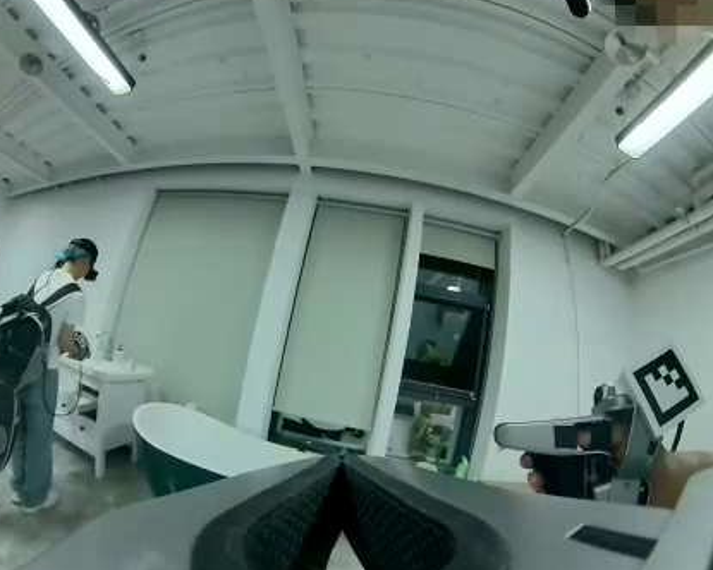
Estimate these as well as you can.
- greater camera distance (the surface at (353, 371), the surface at (358, 249)): the surface at (358, 249)
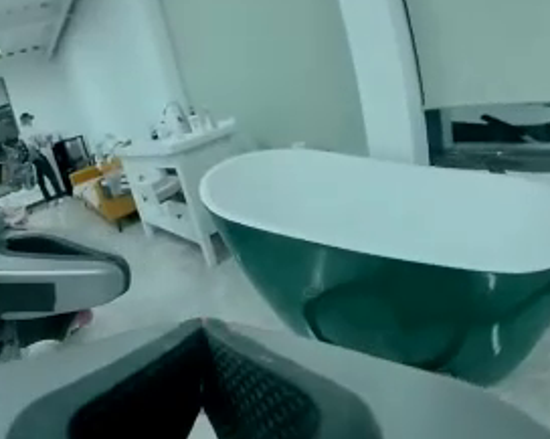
- greater camera distance (the surface at (134, 304), the surface at (43, 278)): the surface at (134, 304)
